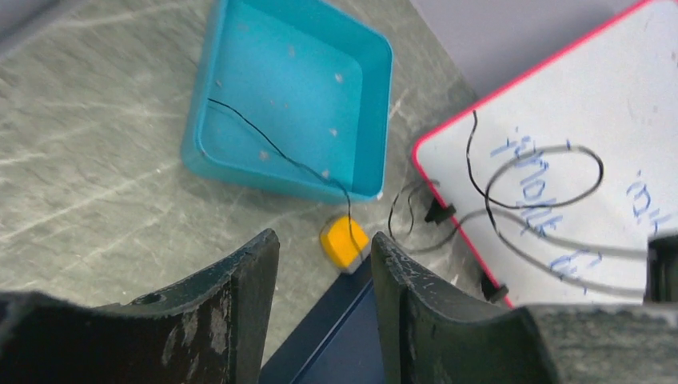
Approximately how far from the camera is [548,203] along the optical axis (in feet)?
1.395

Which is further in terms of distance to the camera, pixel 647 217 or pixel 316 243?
pixel 647 217

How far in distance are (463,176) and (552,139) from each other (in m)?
0.106

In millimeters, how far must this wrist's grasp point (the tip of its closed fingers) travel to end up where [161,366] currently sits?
96

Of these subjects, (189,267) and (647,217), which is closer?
(189,267)

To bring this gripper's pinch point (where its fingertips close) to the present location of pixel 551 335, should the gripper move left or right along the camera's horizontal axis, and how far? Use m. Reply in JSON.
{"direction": "right", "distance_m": 0.026}

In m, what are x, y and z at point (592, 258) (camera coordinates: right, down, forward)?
(0.333, 0.083, 0.447)

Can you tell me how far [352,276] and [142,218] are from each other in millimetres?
204

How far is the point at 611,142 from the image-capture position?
38.7cm

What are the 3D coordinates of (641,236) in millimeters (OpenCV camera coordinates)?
(378, 53, 426)

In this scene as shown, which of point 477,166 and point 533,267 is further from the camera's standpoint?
point 533,267

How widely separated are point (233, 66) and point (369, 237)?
9.18 inches

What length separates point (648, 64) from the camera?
352 millimetres

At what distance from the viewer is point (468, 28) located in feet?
1.606

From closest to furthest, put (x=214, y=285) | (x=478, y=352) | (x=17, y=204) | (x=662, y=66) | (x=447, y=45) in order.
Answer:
1. (x=478, y=352)
2. (x=214, y=285)
3. (x=17, y=204)
4. (x=662, y=66)
5. (x=447, y=45)

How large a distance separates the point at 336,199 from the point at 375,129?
0.300 feet

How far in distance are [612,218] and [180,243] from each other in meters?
0.490

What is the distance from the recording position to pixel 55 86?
25.4 cm

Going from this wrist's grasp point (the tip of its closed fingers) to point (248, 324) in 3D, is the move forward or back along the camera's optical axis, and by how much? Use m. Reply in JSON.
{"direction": "back", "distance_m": 0.050}

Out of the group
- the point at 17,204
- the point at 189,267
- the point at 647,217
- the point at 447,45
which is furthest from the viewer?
the point at 447,45

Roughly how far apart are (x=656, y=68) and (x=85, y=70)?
533 mm

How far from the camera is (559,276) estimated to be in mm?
464

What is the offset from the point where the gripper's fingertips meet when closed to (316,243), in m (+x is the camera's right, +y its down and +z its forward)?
(-0.017, 0.035, 0.216)

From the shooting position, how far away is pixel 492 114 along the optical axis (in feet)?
1.287

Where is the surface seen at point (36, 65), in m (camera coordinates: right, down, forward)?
(-0.220, -0.094, 0.249)

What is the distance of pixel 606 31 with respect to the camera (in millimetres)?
345

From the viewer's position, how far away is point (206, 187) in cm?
30.7
